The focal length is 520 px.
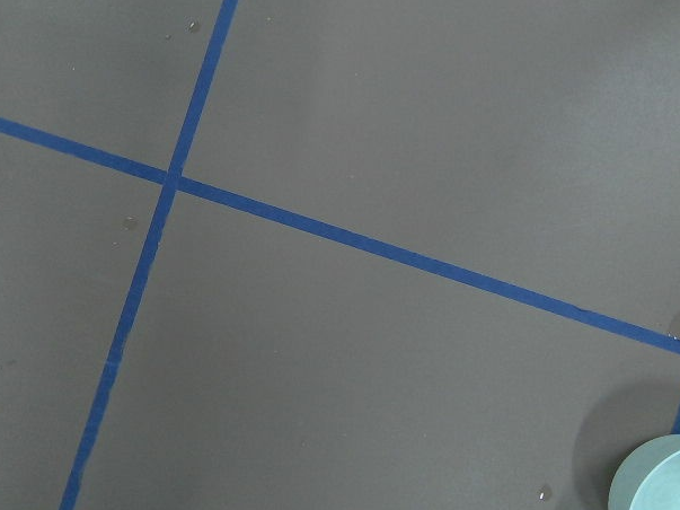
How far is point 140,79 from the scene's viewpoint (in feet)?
1.221

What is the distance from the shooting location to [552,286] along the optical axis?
1.226 feet

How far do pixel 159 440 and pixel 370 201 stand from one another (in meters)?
0.229

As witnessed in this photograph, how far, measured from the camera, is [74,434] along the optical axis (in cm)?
37.8

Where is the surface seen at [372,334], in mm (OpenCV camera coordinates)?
(23, 57, 375)

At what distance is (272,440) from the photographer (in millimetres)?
377

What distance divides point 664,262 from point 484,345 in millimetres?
143

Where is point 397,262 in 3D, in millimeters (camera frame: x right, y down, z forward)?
(41, 5, 374)

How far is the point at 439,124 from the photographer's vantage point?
37.2cm

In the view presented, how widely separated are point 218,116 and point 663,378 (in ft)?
1.217

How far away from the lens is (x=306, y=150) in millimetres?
373

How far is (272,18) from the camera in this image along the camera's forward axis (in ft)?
1.217

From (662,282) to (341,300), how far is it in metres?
0.231

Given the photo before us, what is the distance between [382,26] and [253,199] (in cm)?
15.3

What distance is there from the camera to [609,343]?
37.4cm

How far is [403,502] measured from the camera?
37.7 centimetres

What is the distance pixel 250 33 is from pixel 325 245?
15.9cm

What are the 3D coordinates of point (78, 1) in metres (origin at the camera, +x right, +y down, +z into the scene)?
(-0.186, -0.180, 0.371)
